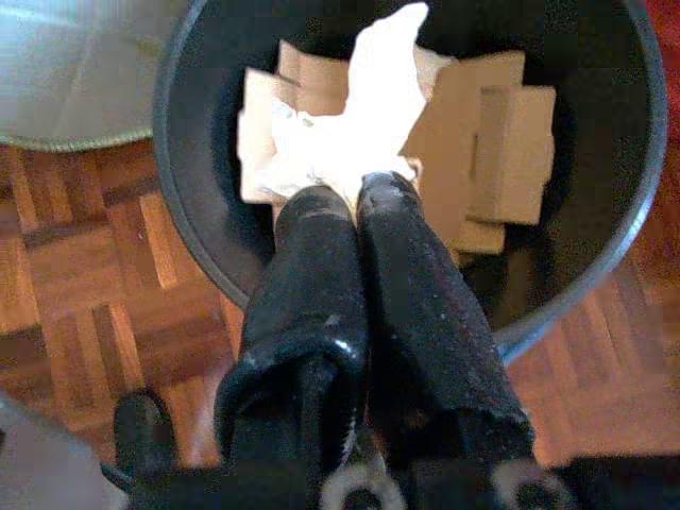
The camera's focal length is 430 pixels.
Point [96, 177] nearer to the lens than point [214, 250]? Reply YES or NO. NO
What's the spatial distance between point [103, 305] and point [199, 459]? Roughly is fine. 23cm
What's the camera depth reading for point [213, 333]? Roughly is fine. 55cm
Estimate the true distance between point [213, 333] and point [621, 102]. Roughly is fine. 48cm
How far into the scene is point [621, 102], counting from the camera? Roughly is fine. 25cm
